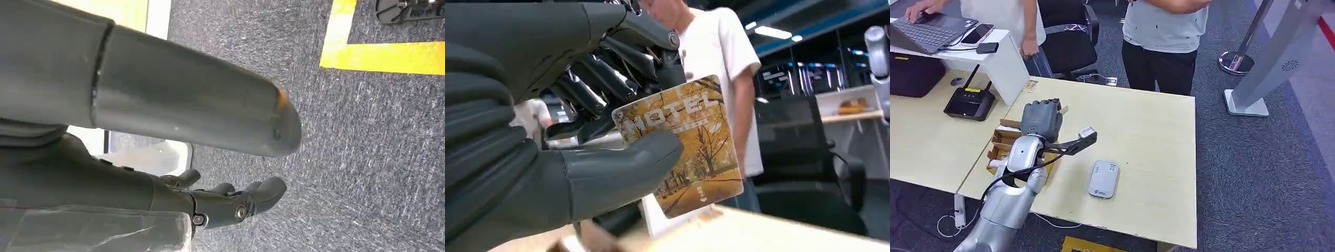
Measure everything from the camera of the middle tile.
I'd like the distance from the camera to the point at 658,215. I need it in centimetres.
52.0 centimetres.
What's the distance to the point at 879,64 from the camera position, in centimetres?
The depth is 138.2 centimetres.
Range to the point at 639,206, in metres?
0.602 metres.
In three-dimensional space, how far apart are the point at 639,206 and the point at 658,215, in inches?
Roughly 4.0 inches.
